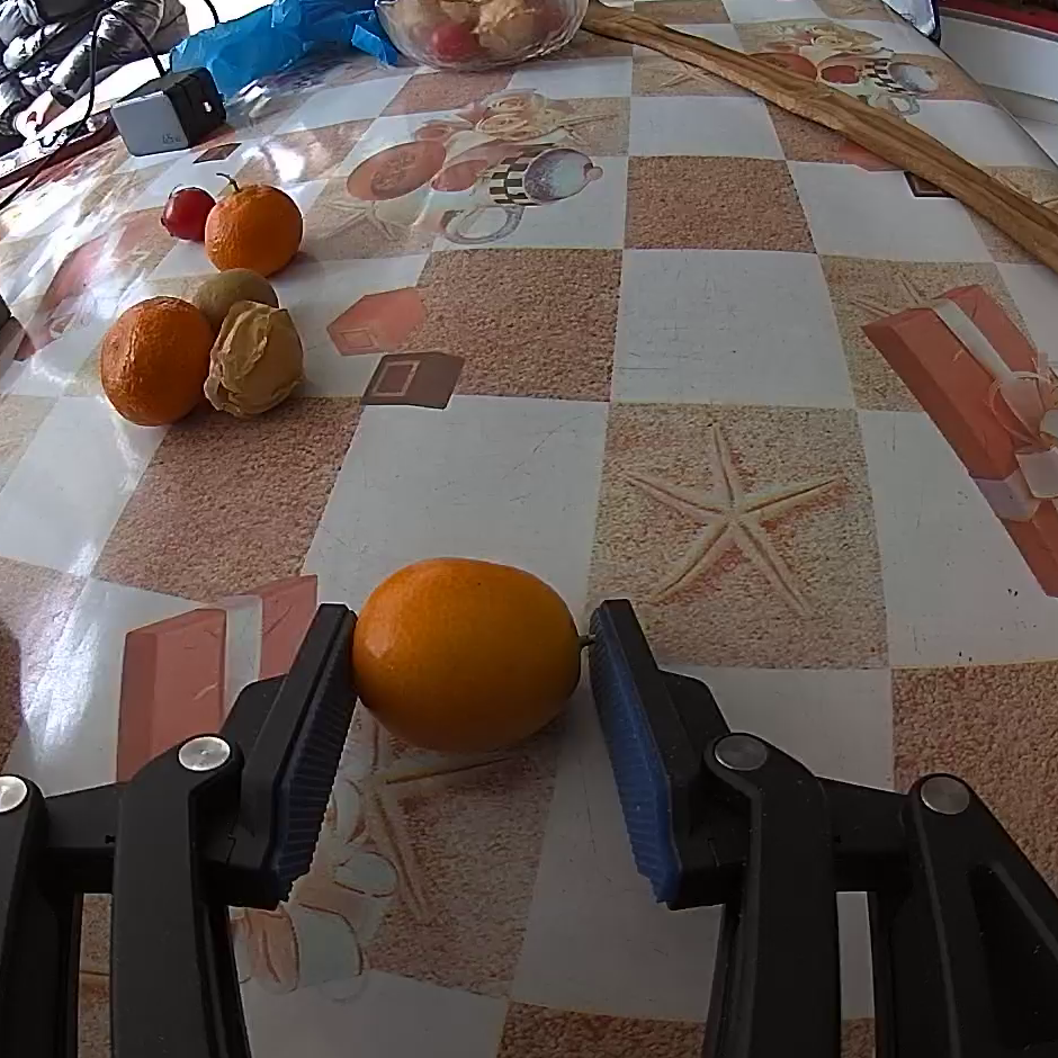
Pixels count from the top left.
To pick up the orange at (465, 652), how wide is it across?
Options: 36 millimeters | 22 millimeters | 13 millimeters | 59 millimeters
36 millimeters
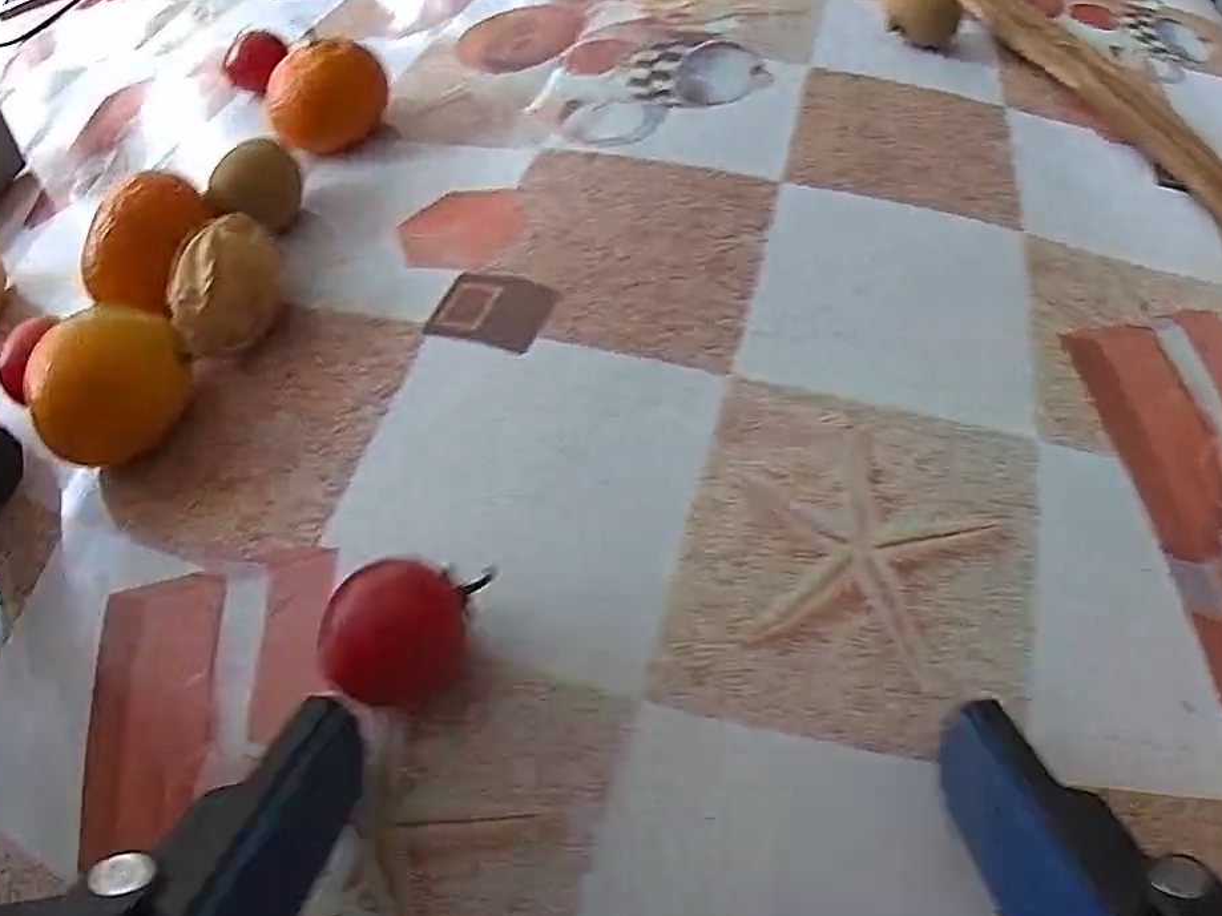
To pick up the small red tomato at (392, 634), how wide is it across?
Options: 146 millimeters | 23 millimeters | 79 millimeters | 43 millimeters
23 millimeters
